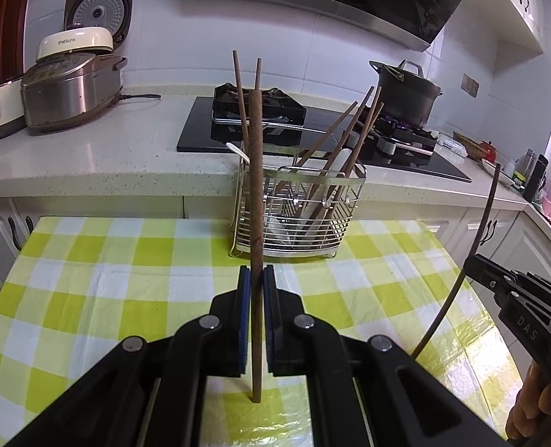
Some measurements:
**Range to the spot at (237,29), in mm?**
649 millimeters

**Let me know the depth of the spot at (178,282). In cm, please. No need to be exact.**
30 centimeters

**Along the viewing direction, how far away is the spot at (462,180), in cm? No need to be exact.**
57 centimeters

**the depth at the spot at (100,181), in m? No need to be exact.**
0.30 meters

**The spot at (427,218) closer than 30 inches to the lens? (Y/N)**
Y

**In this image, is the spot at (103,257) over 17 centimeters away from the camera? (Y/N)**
Y

